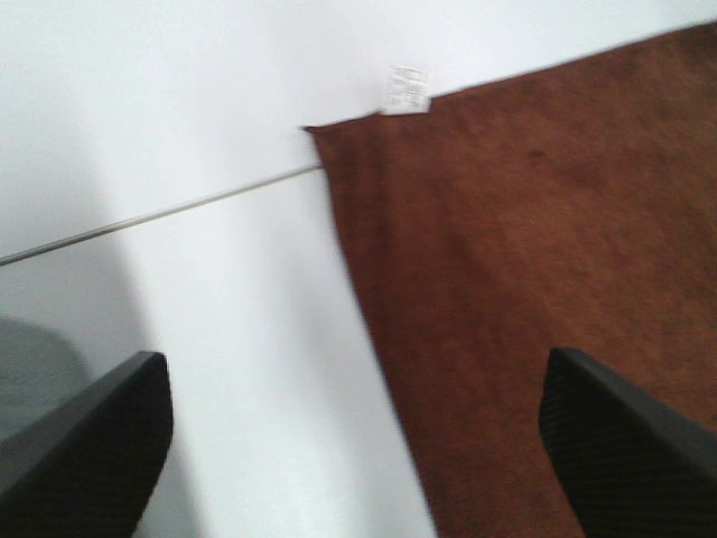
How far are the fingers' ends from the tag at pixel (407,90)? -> 27.7 centimeters
